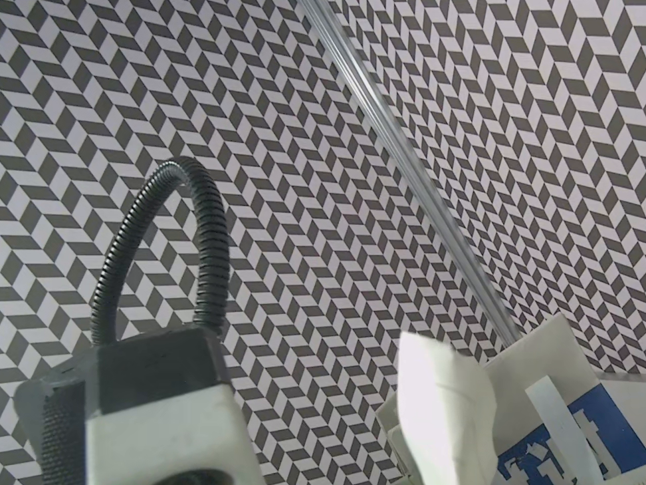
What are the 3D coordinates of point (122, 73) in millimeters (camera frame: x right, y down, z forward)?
(-264, -211, 725)

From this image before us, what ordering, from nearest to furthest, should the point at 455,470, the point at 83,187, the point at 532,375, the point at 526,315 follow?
the point at 455,470 → the point at 532,375 → the point at 83,187 → the point at 526,315

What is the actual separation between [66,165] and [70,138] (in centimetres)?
3.5

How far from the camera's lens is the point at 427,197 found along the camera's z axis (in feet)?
2.665

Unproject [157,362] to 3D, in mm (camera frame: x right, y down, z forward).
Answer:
(-39, 28, 118)

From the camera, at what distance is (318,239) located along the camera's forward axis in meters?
0.764

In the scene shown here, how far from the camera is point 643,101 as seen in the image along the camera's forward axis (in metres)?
0.431

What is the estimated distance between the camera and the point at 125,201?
698mm

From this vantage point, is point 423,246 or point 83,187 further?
point 423,246

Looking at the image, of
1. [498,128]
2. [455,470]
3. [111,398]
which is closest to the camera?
[455,470]

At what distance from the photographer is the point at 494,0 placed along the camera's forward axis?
1.732 ft

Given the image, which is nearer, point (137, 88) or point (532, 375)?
point (532, 375)

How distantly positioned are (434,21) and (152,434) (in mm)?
638

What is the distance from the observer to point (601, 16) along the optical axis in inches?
17.00

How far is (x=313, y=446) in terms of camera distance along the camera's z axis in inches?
27.80

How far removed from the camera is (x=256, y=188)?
29.48 inches

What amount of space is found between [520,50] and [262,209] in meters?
0.426

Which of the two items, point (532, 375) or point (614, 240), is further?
point (614, 240)

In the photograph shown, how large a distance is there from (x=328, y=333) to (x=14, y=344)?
0.401m

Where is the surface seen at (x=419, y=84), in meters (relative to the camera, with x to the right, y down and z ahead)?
(0.158, -0.227, 0.713)

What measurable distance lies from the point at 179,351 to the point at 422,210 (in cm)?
74.1

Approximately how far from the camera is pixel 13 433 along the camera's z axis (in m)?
0.613

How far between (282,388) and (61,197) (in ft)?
1.241
